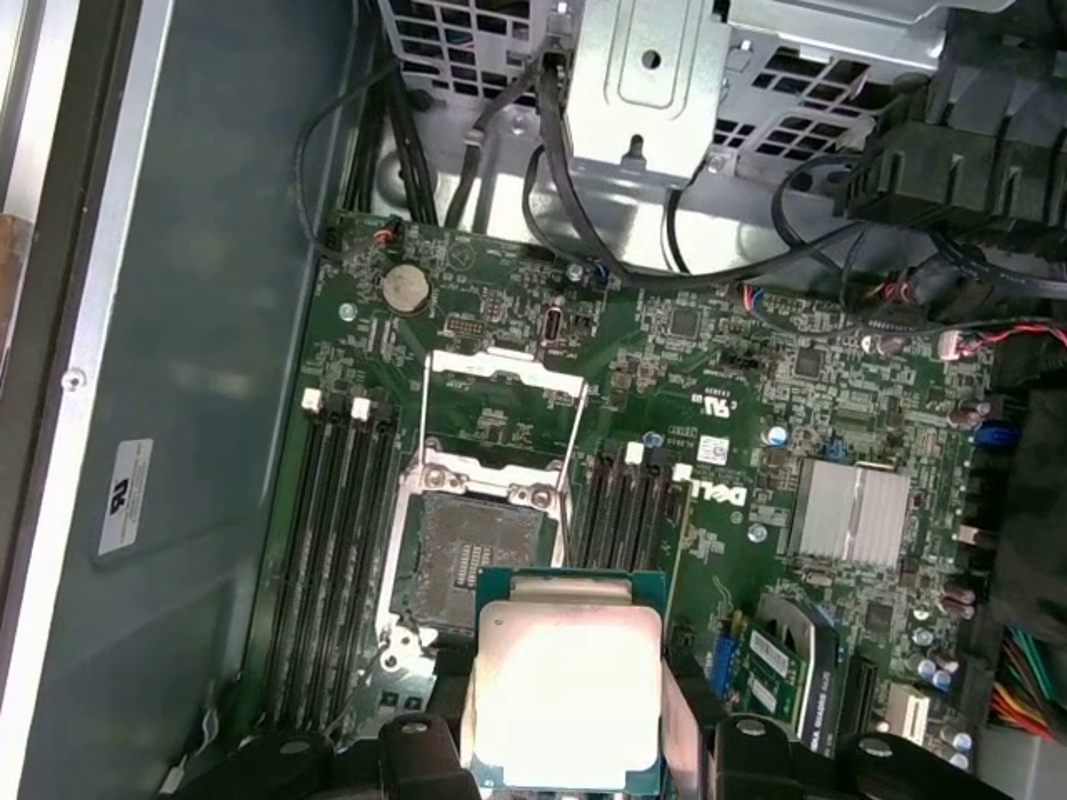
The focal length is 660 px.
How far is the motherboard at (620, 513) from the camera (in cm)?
29.3
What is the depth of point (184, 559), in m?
0.218
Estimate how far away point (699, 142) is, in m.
0.212
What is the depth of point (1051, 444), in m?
0.256
